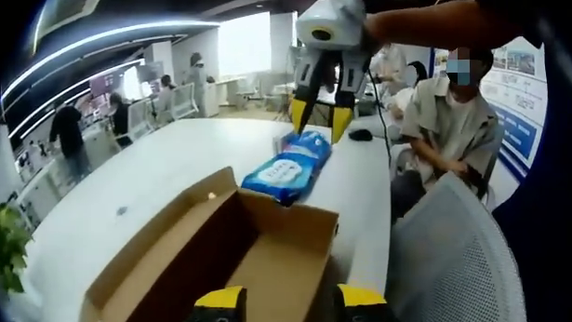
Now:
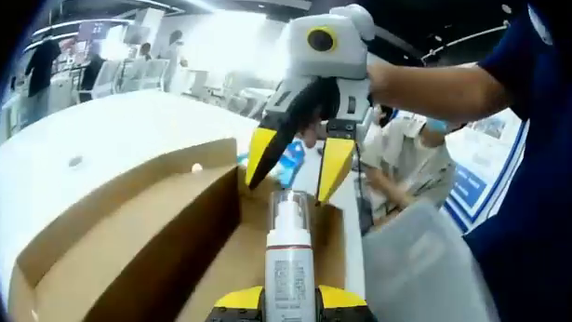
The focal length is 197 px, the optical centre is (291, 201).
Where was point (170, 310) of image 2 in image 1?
hidden
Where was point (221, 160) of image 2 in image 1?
[226, 187]
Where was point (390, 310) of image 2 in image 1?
[410, 308]
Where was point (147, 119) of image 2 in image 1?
[178, 153]
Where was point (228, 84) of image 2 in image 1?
[258, 86]
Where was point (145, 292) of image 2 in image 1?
[169, 303]
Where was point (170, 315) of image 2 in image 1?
hidden
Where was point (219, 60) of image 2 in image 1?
[243, 67]
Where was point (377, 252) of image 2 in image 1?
[404, 242]
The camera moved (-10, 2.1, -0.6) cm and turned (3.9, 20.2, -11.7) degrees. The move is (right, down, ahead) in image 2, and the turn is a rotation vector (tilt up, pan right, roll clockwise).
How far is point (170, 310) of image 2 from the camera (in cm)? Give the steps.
Same point in image 1: hidden, so can't triangulate
Depth ~ 14.5 cm
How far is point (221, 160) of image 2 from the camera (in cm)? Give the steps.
Same point in image 1: (226, 187)
Lens distortion: small
Without the rotation = (226, 187) rotated by (-3.9, -20.2, 11.7) degrees = (140, 175)
Disparity in x = 140 - 221 = -81 px
Pixels from centre = 140 - 291 = -151 px
Depth = (focal length * move right - pixels from centre * move ahead) / disparity = (197 * (-10) - (-151) * (-0.6)) / (-81) = (-1970 - 90.6) / (-81) = -2060.6 / (-81) = 25.4 cm
